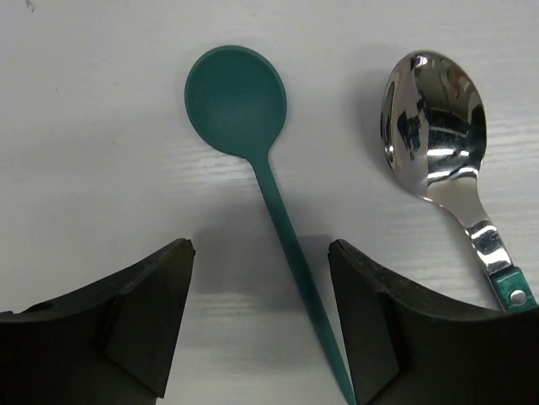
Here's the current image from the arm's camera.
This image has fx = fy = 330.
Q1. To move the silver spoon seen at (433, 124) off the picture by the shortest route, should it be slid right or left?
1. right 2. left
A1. 1

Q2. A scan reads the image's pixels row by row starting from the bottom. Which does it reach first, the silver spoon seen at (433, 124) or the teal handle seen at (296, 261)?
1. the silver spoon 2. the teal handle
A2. 2

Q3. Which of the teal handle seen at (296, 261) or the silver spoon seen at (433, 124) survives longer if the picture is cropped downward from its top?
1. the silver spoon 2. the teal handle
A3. 2

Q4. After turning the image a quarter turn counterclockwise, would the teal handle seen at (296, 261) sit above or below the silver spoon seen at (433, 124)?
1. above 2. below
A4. 2

